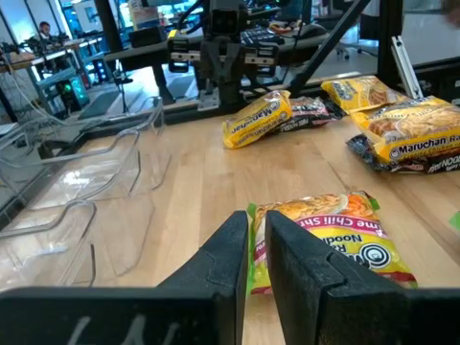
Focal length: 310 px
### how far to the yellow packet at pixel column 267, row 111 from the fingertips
44.9 centimeters

